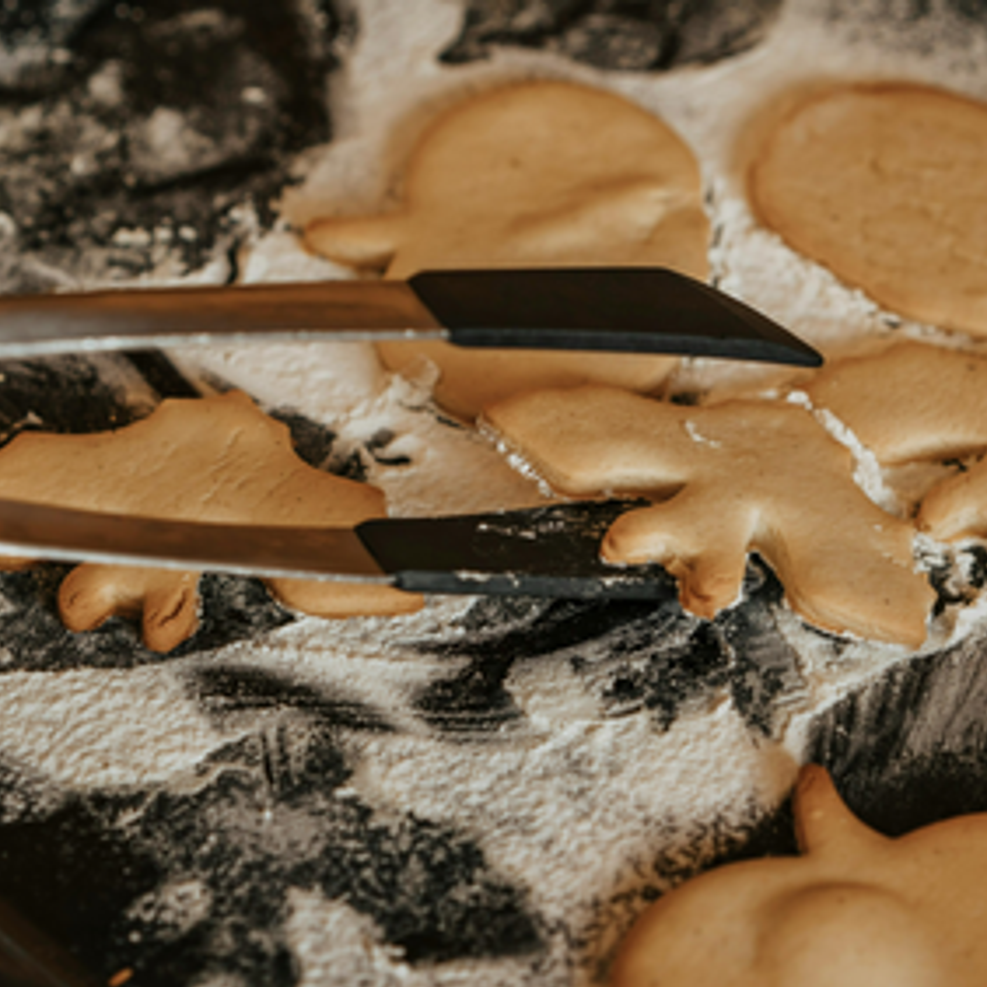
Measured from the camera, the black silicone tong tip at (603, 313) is 32 centimetres away.
